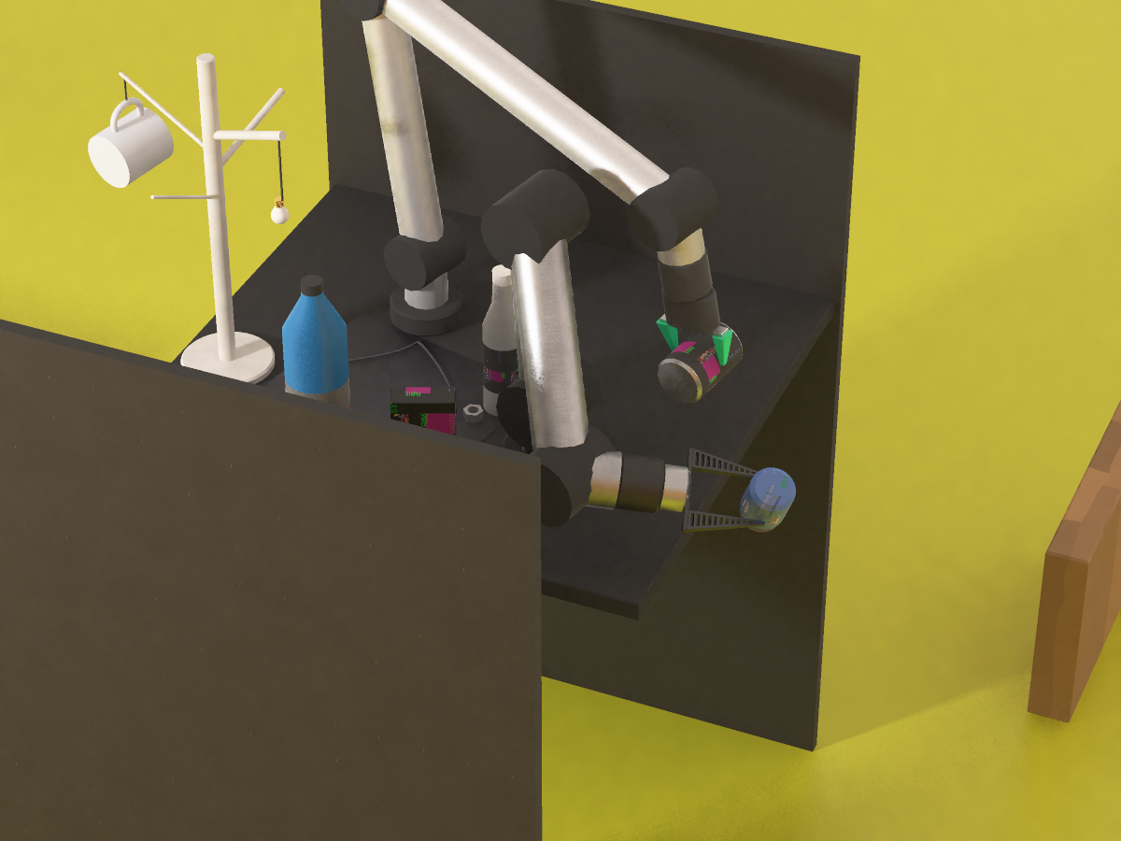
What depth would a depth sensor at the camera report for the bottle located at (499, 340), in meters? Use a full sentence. From the lens, the bottle located at (499, 340) is about 4.50 m away.
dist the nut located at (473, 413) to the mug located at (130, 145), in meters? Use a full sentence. The vector from the nut located at (473, 413) to the mug located at (130, 145) has a length of 0.62 m.
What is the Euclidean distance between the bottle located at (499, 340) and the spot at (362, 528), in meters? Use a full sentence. The distance from the bottle located at (499, 340) to the spot at (362, 528) is 0.72 m.
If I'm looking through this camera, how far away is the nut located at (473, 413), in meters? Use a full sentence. Along the camera's viewing axis, the nut located at (473, 413) is 4.56 m out.
